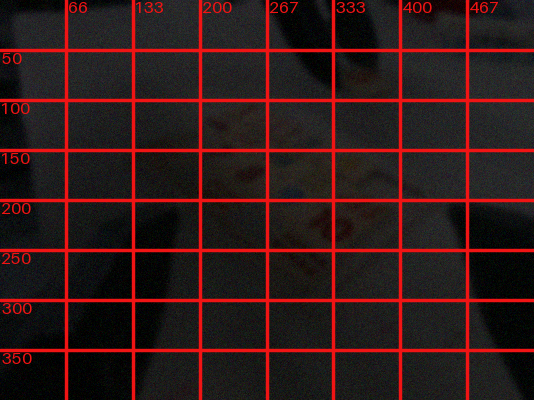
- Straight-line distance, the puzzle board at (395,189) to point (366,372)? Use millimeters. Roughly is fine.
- roughly 132 mm
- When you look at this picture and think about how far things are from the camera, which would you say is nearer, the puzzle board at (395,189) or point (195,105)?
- the puzzle board at (395,189)
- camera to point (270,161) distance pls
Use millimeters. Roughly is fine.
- roughly 282 mm
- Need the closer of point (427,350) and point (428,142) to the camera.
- point (427,350)
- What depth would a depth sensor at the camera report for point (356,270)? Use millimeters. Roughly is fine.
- roughly 206 mm
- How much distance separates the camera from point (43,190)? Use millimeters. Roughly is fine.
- roughly 272 mm
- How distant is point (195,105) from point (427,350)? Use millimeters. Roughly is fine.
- roughly 289 mm
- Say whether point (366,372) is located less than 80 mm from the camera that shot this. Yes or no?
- no
